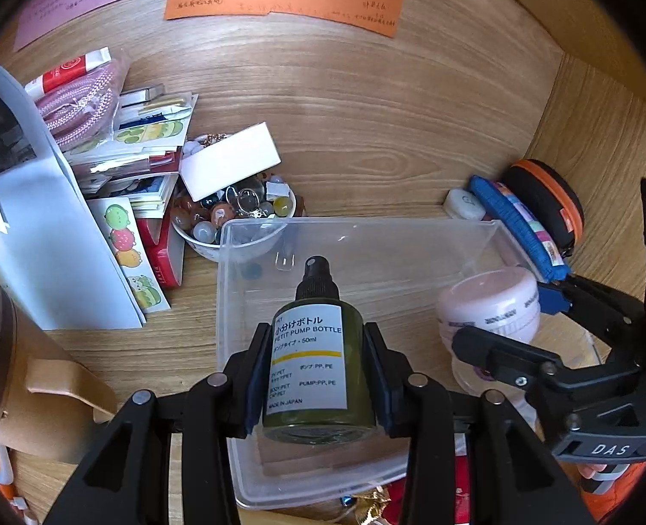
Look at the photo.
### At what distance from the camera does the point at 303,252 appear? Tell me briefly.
Close to 203 mm.

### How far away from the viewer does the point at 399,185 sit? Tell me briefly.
327 mm from the camera.

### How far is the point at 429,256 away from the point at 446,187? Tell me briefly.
About 181 mm apart.

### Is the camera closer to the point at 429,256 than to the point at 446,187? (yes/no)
Yes

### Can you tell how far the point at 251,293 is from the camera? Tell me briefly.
It's about 215 mm away.

